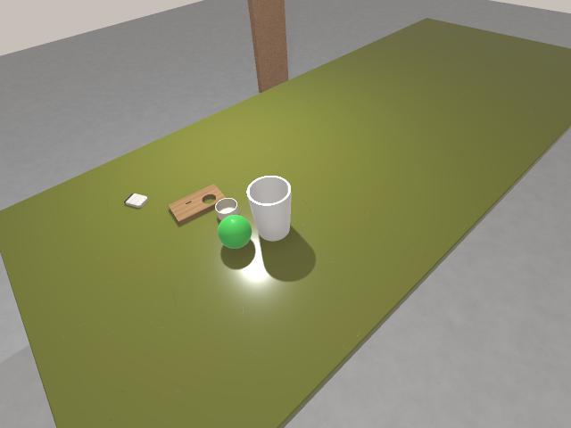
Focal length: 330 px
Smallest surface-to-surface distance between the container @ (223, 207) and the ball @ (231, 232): 30 mm
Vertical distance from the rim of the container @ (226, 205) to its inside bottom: 20 mm
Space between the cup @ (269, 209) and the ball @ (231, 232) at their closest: 11 mm
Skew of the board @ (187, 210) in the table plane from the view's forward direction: 59 degrees
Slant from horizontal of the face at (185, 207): 1 degree
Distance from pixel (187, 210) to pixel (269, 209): 231 mm
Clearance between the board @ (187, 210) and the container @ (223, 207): 11 mm
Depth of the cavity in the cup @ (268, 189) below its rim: 104 mm
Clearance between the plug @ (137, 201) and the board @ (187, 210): 65 mm
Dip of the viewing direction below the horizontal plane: 46 degrees
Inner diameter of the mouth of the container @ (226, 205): 45 mm
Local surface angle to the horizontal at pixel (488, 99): 0 degrees
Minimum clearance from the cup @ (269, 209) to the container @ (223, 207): 54 mm
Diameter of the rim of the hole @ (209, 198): 32 mm
